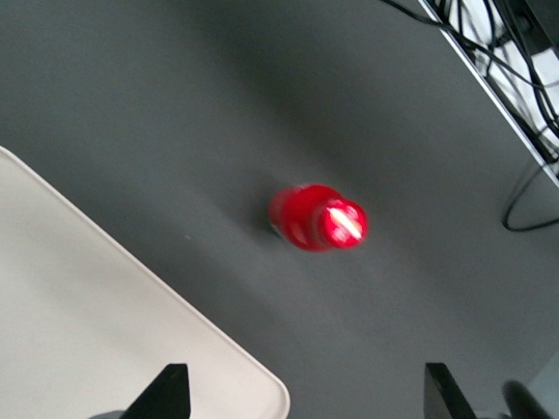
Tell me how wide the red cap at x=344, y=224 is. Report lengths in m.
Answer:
0.028 meters
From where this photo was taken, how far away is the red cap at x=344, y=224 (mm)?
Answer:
222 millimeters
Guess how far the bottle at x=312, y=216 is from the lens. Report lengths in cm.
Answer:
24.8 centimeters
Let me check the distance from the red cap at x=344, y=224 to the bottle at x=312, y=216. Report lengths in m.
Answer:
0.033 meters
